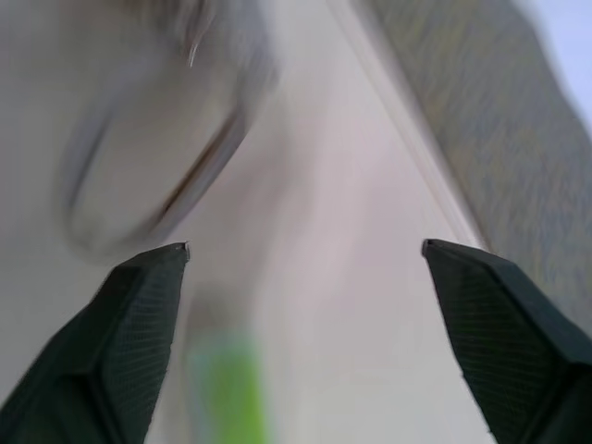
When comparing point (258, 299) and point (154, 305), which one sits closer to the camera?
point (154, 305)

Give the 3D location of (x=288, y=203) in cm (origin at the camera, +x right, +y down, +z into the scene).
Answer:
(-0.2, -0.8, 17.2)

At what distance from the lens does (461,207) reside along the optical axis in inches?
10.38

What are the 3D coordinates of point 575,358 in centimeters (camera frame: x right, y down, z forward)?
(4.4, 2.1, 5.6)

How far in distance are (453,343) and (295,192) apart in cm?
10.6

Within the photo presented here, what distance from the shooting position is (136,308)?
0.07 m

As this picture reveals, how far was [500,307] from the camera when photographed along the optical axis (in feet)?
0.23

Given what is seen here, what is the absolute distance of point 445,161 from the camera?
10.84 inches

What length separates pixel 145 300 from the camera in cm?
7.2

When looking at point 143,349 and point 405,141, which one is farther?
point 405,141

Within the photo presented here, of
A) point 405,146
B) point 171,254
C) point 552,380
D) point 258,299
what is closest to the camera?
point 552,380

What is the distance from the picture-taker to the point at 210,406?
0.12 meters

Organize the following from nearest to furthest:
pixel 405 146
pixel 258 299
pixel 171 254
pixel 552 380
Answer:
1. pixel 552 380
2. pixel 171 254
3. pixel 258 299
4. pixel 405 146

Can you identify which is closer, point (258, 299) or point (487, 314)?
point (487, 314)

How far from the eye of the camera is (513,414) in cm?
6.6

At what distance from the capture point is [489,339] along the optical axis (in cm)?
7.2

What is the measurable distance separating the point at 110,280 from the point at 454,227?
9.15 inches

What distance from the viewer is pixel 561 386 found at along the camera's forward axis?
0.06 metres

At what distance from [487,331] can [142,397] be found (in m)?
0.07

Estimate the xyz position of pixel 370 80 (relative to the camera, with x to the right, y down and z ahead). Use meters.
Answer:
(0.057, -0.102, 0.262)

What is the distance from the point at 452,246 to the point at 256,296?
0.08 m

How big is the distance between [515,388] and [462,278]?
0.02 m
